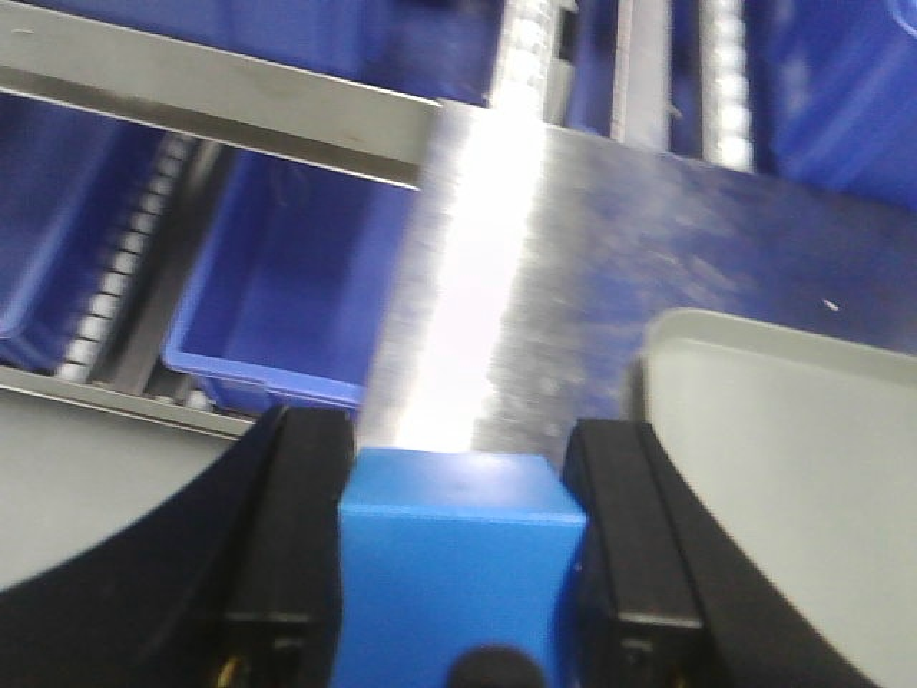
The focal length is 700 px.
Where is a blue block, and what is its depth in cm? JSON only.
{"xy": [460, 543], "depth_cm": 9.1}
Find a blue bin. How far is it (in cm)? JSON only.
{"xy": [278, 316], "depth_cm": 99.9}
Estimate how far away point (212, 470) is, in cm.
9.4
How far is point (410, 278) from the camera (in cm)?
38.4
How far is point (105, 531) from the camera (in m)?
0.976
